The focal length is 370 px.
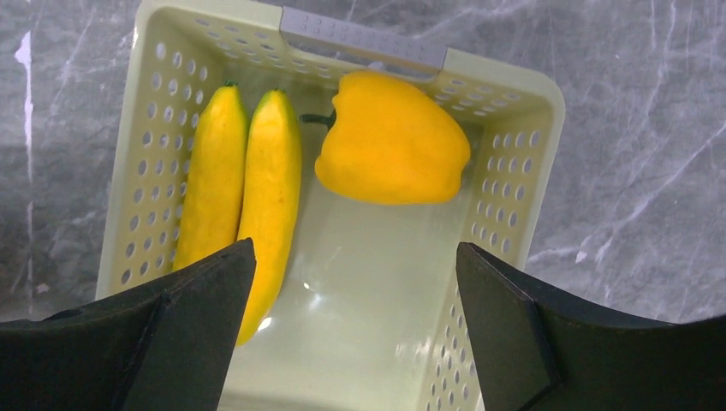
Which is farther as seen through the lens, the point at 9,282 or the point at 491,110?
the point at 9,282

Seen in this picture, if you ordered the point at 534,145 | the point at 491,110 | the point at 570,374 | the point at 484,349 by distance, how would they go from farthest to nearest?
the point at 491,110
the point at 534,145
the point at 484,349
the point at 570,374

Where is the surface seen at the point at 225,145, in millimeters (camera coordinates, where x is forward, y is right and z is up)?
(212, -83, 33)

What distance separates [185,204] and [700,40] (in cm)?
37.2

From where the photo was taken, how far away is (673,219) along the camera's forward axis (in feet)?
0.92

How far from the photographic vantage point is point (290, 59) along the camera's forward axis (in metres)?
0.22

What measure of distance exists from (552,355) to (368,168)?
140 millimetres

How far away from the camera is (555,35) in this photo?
258mm

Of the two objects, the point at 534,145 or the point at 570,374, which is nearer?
the point at 570,374

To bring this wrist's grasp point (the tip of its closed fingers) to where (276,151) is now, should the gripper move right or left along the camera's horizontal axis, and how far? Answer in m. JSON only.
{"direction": "left", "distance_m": 0.048}

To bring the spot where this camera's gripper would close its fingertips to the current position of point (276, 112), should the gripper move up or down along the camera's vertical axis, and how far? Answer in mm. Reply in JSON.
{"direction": "up", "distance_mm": 69}

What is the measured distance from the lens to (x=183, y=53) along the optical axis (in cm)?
20.0

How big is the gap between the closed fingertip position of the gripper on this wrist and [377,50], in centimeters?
9.6

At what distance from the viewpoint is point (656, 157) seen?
0.27 meters

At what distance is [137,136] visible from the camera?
0.594 feet

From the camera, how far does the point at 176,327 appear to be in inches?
3.53

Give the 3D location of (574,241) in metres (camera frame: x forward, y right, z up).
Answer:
(0.278, 0.154, -0.029)

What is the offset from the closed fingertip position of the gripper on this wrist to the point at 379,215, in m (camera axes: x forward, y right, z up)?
(0.119, 0.013, 0.010)

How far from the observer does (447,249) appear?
27.4 centimetres

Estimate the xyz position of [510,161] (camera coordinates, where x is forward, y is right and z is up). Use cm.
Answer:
(21.7, 8.3, 2.5)

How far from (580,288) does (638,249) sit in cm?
5.3

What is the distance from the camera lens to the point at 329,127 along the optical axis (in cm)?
23.3

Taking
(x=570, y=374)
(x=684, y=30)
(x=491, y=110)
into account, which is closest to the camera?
(x=570, y=374)

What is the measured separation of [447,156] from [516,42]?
0.11 meters

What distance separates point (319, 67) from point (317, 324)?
18.1 centimetres

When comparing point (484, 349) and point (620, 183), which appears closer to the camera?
point (484, 349)

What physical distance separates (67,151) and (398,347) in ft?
0.90
